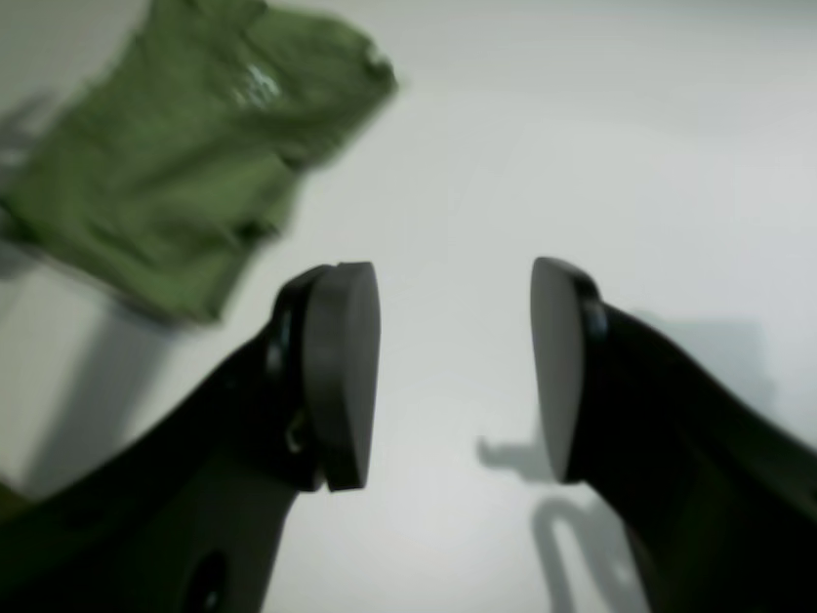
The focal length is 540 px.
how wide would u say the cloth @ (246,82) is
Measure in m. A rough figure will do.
0.22 m
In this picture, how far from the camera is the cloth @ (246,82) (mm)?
349 mm
